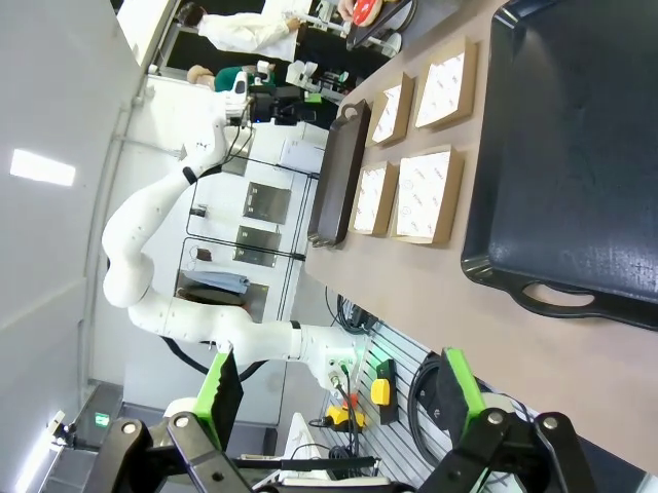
### How far apart are point (652,321) and point (318,193) in real space, point to point? Tell me briefly.
~1039 mm

### Does point (318,193) or point (550,154) sit farther from the camera? Tell me briefly.
The farther one is point (318,193).

### I want to know how far point (565,197) is from the camera. Tell me briefly.
Looks like 314 mm.

### How far is point (250,96) from where the picture was taken? Tell me briefly.
The camera is 782 mm from point (250,96).

